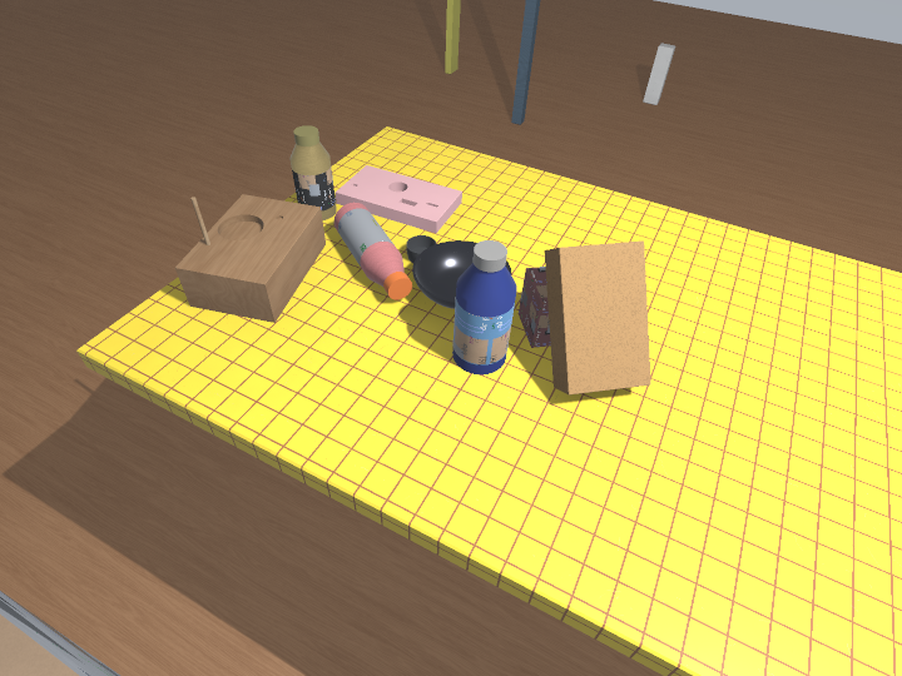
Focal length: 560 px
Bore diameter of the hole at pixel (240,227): 2.0 in
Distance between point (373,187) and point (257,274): 10.4 in
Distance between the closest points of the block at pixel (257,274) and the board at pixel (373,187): 3.4 in
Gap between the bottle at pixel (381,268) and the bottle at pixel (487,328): 3.2 in
